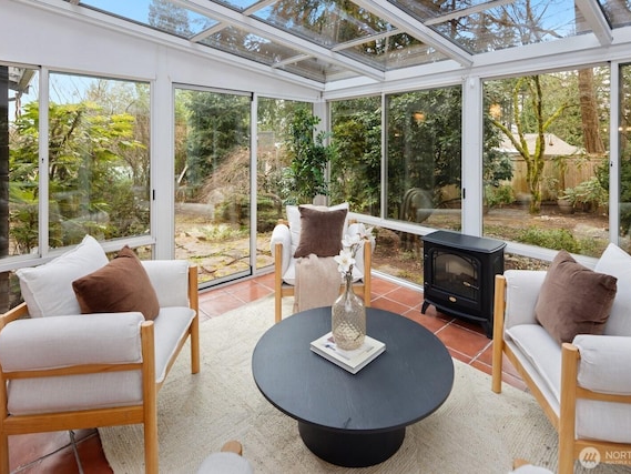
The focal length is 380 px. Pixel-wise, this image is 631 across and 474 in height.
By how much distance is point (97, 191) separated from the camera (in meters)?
3.40

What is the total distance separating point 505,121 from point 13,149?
13.4ft

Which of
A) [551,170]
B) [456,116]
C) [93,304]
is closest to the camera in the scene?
[93,304]

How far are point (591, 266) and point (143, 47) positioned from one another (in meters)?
4.29

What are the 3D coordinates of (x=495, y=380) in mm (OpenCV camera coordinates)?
(1131, 899, 2339)

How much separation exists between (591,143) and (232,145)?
3414mm

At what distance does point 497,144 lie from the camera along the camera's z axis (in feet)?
11.5

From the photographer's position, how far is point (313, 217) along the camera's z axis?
11.6 ft

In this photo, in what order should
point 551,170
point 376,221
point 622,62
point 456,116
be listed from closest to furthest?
1. point 622,62
2. point 551,170
3. point 456,116
4. point 376,221

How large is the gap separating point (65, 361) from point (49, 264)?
63 cm

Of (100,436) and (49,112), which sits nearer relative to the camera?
(100,436)

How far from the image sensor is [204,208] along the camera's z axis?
13.7ft

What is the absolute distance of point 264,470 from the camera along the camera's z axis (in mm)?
1806

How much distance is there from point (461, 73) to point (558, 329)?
104 inches

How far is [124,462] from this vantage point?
1.87 m

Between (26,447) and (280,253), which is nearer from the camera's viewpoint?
(26,447)

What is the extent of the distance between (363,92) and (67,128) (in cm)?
306

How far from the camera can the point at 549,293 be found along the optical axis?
203 cm

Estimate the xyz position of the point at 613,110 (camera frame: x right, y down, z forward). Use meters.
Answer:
(2.23, -0.95, 2.75)

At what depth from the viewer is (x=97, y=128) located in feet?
11.0

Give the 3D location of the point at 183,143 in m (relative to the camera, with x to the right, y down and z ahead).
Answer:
(-1.35, -0.96, 3.92)

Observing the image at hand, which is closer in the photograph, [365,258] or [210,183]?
[365,258]

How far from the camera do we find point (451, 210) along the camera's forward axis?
387 cm
